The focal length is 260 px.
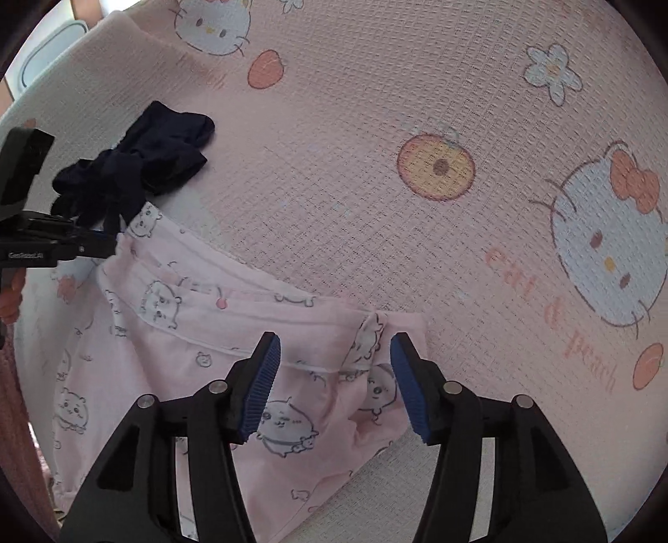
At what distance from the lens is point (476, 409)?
0.066m

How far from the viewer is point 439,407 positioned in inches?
2.85

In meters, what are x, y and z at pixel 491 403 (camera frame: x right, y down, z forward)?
(0.057, 0.045, 0.072)

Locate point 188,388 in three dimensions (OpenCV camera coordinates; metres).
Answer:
(-0.098, 0.074, 0.142)

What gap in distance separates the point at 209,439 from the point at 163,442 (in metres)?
0.022

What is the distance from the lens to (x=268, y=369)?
10.1cm

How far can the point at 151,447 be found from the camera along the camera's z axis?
0.048 metres

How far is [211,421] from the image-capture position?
0.063m

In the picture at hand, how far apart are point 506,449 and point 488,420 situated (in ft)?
0.044

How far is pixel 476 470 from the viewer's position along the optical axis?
0.145 feet

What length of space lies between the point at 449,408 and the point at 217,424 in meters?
0.074

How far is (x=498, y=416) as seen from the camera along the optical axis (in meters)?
0.066

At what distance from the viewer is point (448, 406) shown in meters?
0.072

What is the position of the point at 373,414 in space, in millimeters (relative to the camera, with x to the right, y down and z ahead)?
(24, 80, 136)

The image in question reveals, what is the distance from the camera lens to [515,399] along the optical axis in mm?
68
